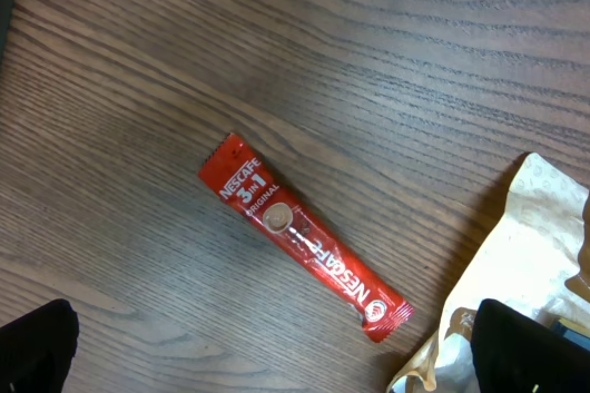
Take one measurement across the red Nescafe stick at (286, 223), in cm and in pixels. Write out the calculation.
Real size ~ 15.5 cm
Edges: (214, 152), (393, 329)
Size in pixels = sqrt((393 - 214)**2 + (329 - 152)**2) = 252 px
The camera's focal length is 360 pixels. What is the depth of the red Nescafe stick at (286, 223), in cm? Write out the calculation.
Distance from the camera = focal length * real size / size in pixels = 360 * 15.5 / 252 = 22.1 cm
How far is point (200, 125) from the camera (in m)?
0.21
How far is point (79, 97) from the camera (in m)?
0.21
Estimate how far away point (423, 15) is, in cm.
18.4
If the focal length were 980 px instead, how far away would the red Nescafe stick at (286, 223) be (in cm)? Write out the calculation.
Distance from the camera = focal length * real size / size in pixels = 980 * 15.5 / 252 = 60.3 cm
